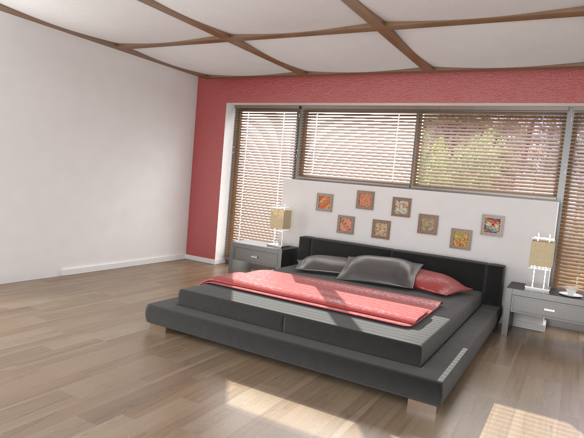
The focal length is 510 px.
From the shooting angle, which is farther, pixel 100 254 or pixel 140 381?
pixel 100 254

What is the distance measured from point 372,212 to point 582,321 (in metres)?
2.20

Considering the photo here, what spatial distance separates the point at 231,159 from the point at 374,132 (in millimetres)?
1996

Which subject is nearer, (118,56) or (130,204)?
(118,56)

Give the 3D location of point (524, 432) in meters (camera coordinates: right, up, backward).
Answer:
(1.21, -1.10, -2.62)

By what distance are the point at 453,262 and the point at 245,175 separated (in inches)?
115

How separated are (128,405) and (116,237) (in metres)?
3.57

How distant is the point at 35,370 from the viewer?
2.86 meters

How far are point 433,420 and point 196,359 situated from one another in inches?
58.2

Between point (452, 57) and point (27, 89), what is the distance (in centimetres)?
385

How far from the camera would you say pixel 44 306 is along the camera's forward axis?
13.5 ft

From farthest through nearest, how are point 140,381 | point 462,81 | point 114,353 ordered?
point 462,81 → point 114,353 → point 140,381

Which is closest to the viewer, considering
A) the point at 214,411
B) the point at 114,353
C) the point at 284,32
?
the point at 214,411

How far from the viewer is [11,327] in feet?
11.6

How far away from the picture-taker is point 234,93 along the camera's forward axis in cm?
643

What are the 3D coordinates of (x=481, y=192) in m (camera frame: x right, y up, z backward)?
(1.93, 0.27, -5.14)

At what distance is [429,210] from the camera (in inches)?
203

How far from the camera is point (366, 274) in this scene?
4.61 meters

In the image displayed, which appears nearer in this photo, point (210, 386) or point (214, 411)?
point (214, 411)

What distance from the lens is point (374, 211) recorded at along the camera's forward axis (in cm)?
544

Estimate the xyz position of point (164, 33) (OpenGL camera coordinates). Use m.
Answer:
(-1.09, 1.59, -4.32)

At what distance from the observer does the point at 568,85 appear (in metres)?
4.59

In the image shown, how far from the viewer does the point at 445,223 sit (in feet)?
16.6
